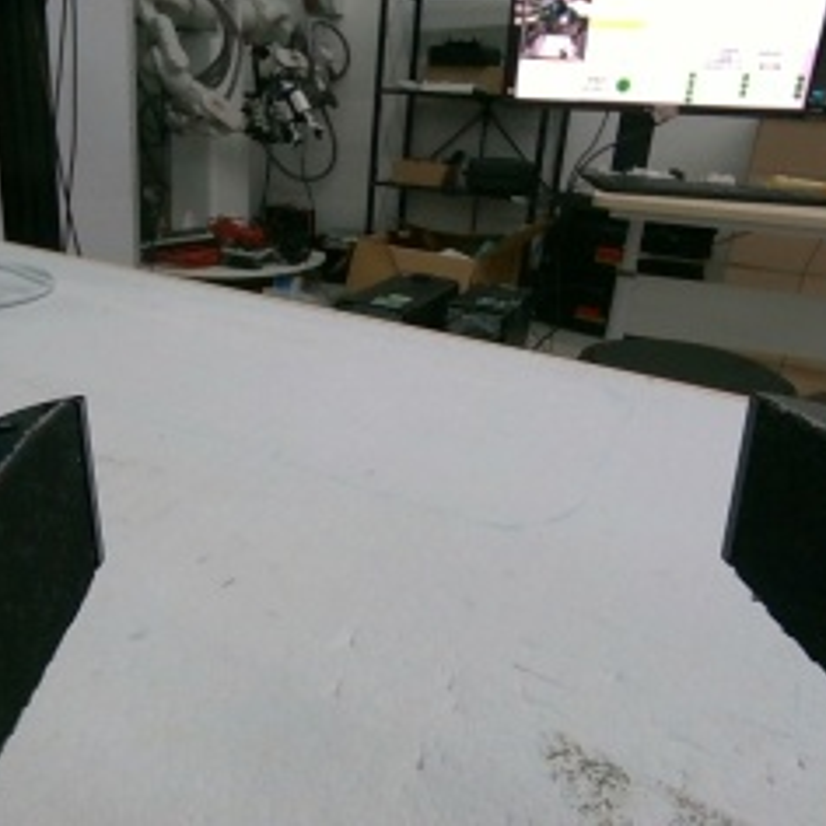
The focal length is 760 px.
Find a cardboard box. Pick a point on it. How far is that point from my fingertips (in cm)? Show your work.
Where the fingertips would meet: at (394, 448), depth ≈ 11.2 cm
Cardboard box: at (474, 257), depth ≈ 268.5 cm
Ahead = object depth − fingertip depth = 268.5 − 11.2 = 257.3 cm
Right of the fingertips ≈ 48.6 cm
Down from the fingertips ≈ -52.4 cm
Straight-line distance = √(ahead² + right² + down²) = √(257.3² + 48.6² + (-52.4)²) = 267.0 cm
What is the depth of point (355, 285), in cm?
282.3
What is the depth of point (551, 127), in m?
2.992
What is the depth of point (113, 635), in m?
0.199
